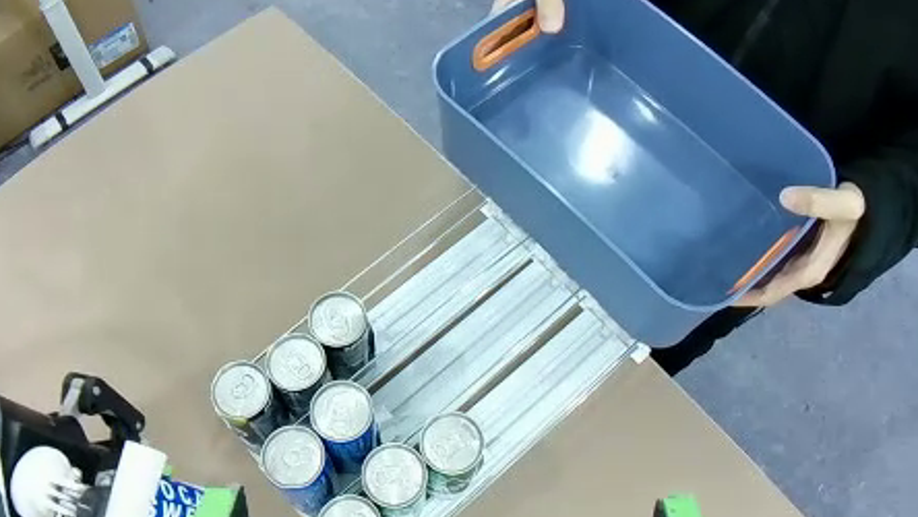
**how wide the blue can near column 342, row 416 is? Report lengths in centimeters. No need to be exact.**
4

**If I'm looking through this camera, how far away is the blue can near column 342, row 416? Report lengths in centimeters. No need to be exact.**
59

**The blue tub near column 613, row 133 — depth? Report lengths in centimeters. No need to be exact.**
64

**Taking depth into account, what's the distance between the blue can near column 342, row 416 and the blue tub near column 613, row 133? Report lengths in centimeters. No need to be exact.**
34

